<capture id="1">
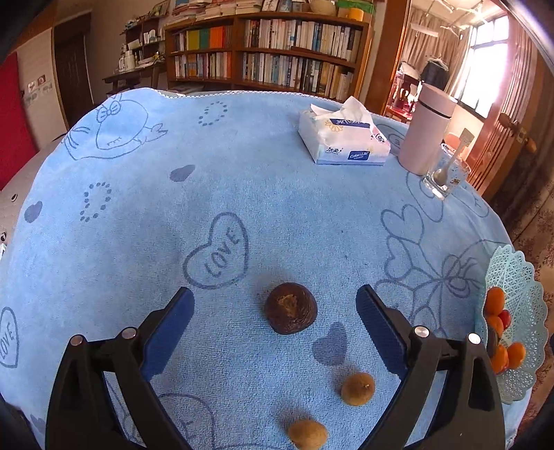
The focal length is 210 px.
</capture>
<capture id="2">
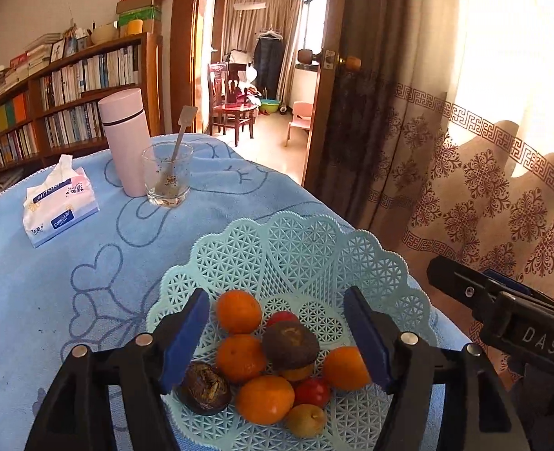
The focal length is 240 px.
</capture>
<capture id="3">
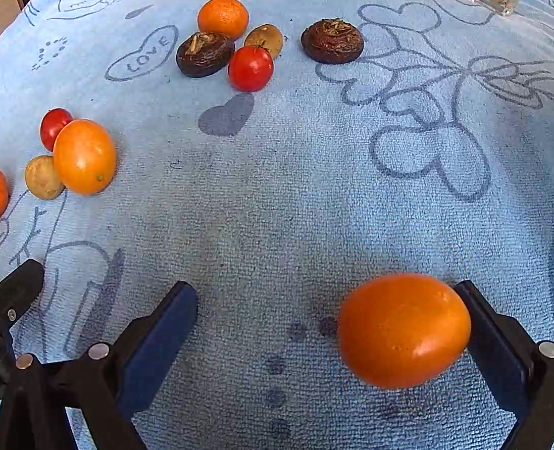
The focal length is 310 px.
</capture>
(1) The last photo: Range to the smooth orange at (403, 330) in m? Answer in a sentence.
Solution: From the look of it, the smooth orange at (403, 330) is 0.073 meters from the camera.
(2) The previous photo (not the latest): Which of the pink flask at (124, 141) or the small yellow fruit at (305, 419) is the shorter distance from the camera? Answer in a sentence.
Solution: Between the small yellow fruit at (305, 419) and the pink flask at (124, 141), the nearer to the camera turns out to be the small yellow fruit.
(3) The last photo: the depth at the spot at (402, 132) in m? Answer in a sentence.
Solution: From where the picture was taken, the spot at (402, 132) is about 0.142 meters away.
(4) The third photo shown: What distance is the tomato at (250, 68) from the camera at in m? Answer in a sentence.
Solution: In camera coordinates, the tomato at (250, 68) has a depth of 0.159 meters.
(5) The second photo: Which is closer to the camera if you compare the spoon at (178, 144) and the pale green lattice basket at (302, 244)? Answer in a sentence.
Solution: Between the spoon at (178, 144) and the pale green lattice basket at (302, 244), the one more in the foreground is the pale green lattice basket.
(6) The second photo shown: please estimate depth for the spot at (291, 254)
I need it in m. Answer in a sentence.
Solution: Seen from the camera, the spot at (291, 254) lies at a depth of 0.235 meters.
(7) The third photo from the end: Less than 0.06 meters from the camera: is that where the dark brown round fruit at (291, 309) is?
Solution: nope
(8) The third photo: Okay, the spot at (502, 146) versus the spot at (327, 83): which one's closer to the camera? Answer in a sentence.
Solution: Looking at the spot at (502, 146) and the spot at (327, 83), the camera sits closer to the spot at (502, 146).
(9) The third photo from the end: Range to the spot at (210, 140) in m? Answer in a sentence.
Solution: The range from the camera to the spot at (210, 140) is 0.292 meters.
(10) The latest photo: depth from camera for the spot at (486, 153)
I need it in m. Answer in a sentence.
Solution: The range from the camera to the spot at (486, 153) is 0.129 meters.
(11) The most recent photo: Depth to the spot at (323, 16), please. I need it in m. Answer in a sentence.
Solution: The spot at (323, 16) is at a depth of 0.208 meters.
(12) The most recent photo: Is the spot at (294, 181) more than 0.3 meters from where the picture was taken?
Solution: nope
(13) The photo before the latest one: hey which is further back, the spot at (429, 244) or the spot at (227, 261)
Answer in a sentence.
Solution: Comparing the spot at (227, 261) and the spot at (429, 244), the more distant object is the spot at (429, 244).
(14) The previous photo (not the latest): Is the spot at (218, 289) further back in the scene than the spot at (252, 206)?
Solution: nope
